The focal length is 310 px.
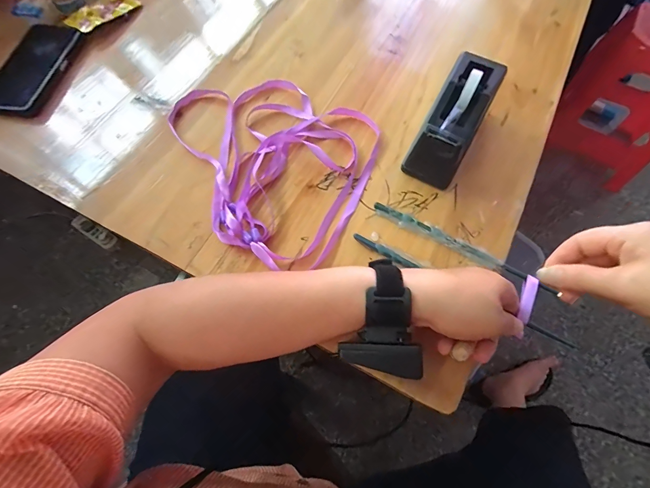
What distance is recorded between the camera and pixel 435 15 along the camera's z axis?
501mm

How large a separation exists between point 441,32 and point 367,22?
4.63 inches

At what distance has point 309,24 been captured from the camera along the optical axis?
19.96 inches

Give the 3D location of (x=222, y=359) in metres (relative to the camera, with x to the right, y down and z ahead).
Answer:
(-0.091, 0.104, 0.279)

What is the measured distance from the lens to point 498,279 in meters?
0.251

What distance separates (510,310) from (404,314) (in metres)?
0.136

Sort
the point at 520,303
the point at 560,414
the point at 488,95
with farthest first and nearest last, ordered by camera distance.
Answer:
the point at 560,414
the point at 488,95
the point at 520,303

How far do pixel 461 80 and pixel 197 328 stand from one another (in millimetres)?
373

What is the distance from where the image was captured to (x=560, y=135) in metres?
1.211

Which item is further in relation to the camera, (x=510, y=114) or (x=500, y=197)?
(x=510, y=114)

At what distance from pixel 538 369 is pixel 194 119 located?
3.443 ft

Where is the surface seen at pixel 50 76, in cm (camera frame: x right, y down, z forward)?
(-36.7, -22.3, 43.4)

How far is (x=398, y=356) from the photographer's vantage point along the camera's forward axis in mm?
258

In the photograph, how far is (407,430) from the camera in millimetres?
911

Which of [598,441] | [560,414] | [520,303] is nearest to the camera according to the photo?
[520,303]

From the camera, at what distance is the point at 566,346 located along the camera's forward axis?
0.979 metres

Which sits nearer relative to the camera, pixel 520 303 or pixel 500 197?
pixel 520 303

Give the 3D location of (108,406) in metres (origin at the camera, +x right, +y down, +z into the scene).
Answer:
(-0.149, 0.112, 0.217)

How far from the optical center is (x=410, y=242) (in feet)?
1.123

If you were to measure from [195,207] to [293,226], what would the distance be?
0.114m

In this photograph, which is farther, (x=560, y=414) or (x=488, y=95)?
(x=560, y=414)

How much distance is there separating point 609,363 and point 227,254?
48.57 inches

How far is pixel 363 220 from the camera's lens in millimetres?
354
